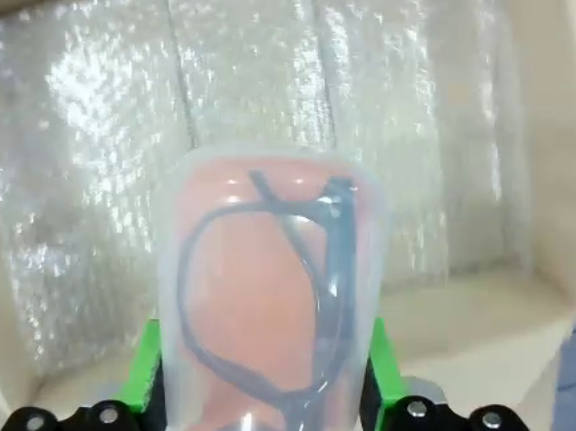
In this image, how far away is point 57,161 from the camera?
0.983 feet

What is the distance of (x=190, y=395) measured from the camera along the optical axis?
135mm

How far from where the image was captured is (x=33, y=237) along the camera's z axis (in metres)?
0.30

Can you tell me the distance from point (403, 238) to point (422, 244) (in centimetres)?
1.6

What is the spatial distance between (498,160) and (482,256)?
0.07 m

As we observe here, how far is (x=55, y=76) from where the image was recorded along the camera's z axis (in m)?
0.29

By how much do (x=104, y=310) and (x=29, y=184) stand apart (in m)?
0.10

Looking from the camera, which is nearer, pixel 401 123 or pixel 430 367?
pixel 430 367

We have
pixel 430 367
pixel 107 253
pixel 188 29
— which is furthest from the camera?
pixel 107 253

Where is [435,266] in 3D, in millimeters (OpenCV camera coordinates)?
(104, 36, 329)

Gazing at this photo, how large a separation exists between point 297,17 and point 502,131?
0.15m

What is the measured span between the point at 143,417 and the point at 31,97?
0.26 metres

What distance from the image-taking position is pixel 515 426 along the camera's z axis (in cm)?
9.2

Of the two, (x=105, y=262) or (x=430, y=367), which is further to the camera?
(x=105, y=262)

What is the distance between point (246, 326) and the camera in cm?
13.3

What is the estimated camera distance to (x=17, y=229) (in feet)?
0.95

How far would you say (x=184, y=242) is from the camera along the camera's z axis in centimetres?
13.1

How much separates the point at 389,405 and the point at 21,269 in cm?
27.0

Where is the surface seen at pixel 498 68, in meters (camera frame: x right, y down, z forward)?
(0.139, -0.098, 0.289)

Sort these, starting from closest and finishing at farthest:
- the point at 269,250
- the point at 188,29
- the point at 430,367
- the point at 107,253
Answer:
the point at 269,250 < the point at 430,367 < the point at 188,29 < the point at 107,253

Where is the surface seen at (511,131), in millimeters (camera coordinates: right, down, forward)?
(148, -57, 295)

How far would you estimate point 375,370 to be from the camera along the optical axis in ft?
0.40
